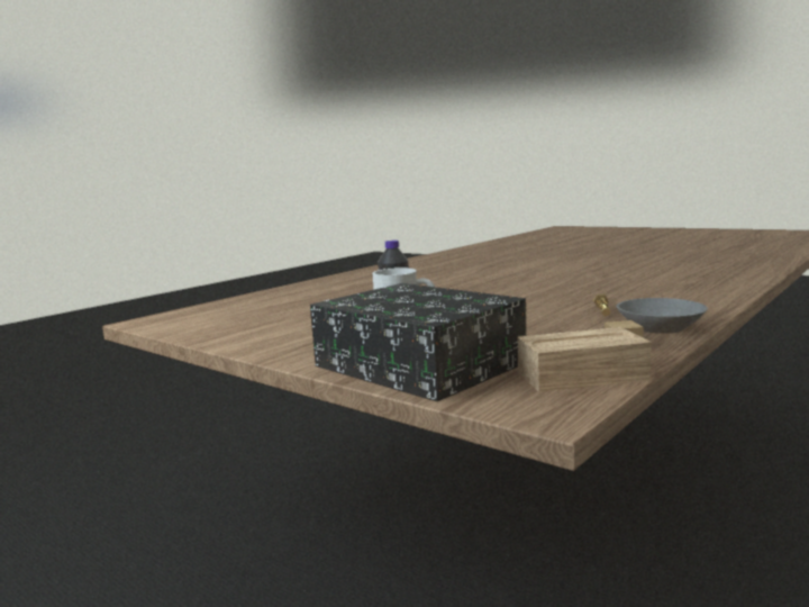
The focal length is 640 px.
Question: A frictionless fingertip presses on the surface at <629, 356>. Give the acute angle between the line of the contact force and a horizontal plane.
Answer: 0 deg

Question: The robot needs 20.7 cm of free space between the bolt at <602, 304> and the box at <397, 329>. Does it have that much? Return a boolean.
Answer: True

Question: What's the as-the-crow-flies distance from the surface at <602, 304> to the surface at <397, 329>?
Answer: 51.7 cm

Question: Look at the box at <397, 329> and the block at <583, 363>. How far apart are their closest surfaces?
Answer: 1.3 cm

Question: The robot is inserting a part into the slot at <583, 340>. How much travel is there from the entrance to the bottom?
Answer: 0.4 cm

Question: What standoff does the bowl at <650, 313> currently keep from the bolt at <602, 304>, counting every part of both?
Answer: 3.6 cm

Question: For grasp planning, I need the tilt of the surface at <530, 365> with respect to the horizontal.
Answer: 90 deg

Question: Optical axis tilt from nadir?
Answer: 78 deg

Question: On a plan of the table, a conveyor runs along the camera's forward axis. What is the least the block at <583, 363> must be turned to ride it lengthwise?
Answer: 82 deg

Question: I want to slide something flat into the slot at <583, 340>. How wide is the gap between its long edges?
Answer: 4.0 cm

